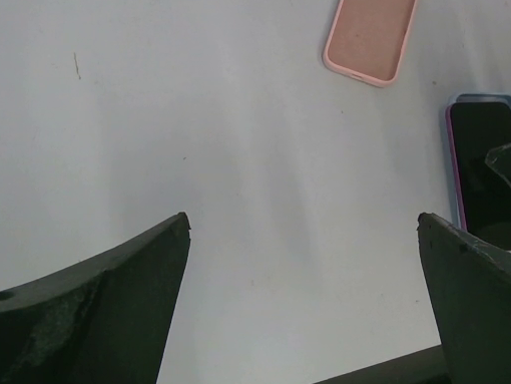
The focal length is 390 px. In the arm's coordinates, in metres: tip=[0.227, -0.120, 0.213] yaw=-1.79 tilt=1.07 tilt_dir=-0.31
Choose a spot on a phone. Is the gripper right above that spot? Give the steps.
Phone: pixel (489, 178)
Where the gripper would land: (265, 236)
Error right in the image ≈ 0.216 m
Error up in the image ≈ 0.055 m
Image right, in the arm's axes = (cos(yaw), sin(yaw)) = (cos(-1.79), sin(-1.79)) = (-0.217, -0.976)
Image up, in the arm's axes = (-sin(yaw), cos(yaw)) = (0.976, -0.217)
Move = error right · image right + error up · image up = 0.216 · (-0.217, -0.976) + 0.055 · (0.976, -0.217) = (0.007, -0.223) m
Goal = tip + move = (0.227, -0.120) + (0.007, -0.223) = (0.234, -0.343) m
Length of the move = √(0.007² + (-0.223)²) = 0.223 m
Lined up (within 0.02 m)? 0.223 ≥ 0.02, so no
